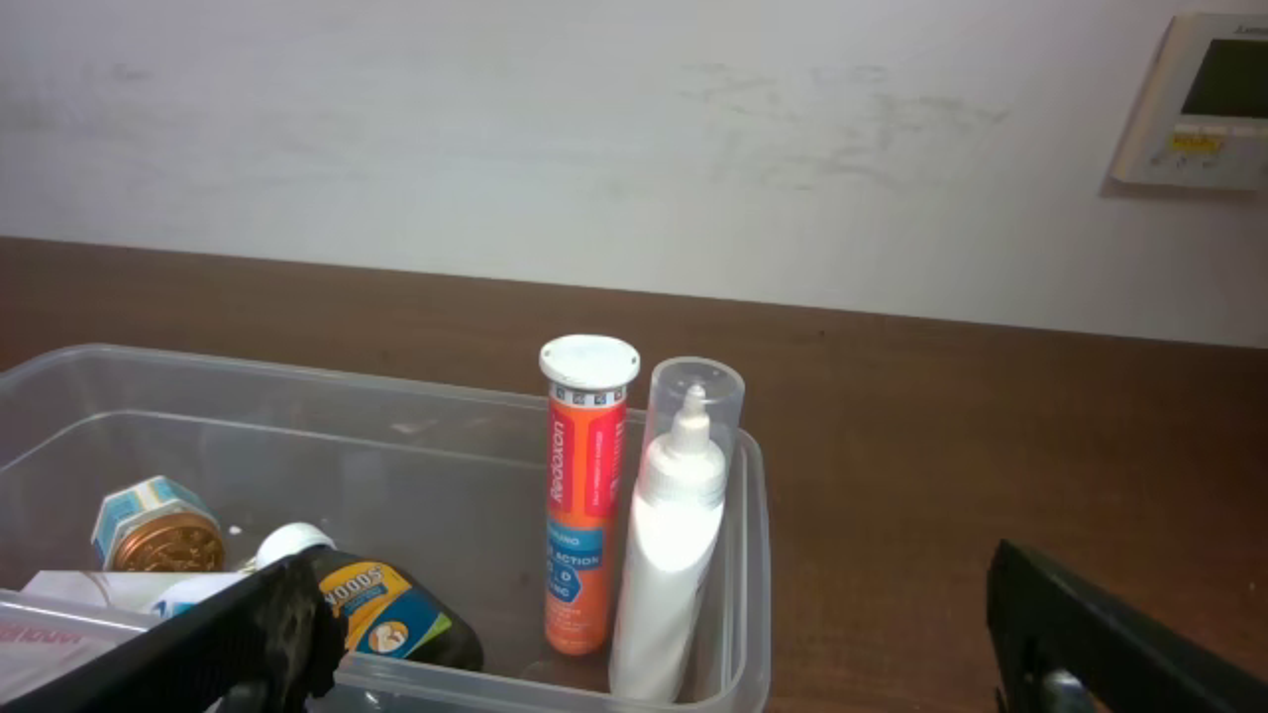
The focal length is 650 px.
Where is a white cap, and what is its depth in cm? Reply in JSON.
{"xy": [298, 535], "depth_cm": 28.7}
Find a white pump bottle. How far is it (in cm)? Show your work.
Pixel: (680, 488)
Edge pixels: (629, 536), (711, 548)
Span in the image = √((711 - 629)² + (548 - 536)²) = 83 px
Physical span ≈ 2.7 cm
Depth = focal length · physical span / span in the image = 650 · 2.7 / 83 = 21.1 cm
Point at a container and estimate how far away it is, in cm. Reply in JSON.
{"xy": [371, 456], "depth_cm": 29.7}
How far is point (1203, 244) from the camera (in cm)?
55.3
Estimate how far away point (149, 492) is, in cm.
29.2
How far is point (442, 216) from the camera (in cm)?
62.3
